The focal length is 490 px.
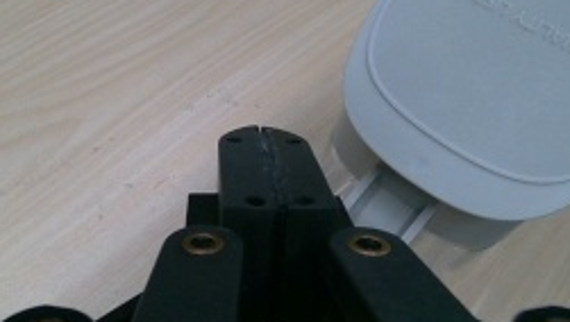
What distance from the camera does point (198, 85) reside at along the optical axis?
28.3 centimetres

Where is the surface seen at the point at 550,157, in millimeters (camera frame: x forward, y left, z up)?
(142, -71, 1)

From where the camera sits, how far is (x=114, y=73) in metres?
0.276

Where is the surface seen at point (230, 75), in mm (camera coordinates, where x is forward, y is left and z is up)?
(291, 33, 50)

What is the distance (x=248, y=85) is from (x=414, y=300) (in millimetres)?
236

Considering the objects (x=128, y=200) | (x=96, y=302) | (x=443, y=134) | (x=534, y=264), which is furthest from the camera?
(x=534, y=264)

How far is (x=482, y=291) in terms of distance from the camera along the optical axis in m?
0.245

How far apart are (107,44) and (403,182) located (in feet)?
0.697

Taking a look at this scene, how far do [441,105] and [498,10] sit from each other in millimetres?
36

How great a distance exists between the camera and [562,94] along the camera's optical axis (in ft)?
0.483

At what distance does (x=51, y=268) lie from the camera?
8.18 inches

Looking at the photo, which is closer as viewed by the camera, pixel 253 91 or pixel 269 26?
pixel 253 91

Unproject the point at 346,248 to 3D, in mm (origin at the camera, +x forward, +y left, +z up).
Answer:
(77, -9, -13)

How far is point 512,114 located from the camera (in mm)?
146

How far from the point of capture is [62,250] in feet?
0.699

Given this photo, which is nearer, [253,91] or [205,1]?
[253,91]

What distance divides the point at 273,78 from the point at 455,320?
0.806ft

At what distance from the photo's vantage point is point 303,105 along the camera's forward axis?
0.289m

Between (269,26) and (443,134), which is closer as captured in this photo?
(443,134)

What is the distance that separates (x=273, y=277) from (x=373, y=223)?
0.229ft

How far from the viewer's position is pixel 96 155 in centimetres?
24.4

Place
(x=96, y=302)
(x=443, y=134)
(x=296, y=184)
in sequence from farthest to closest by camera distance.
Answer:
(x=96, y=302) > (x=443, y=134) > (x=296, y=184)

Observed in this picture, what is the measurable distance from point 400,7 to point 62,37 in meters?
0.213
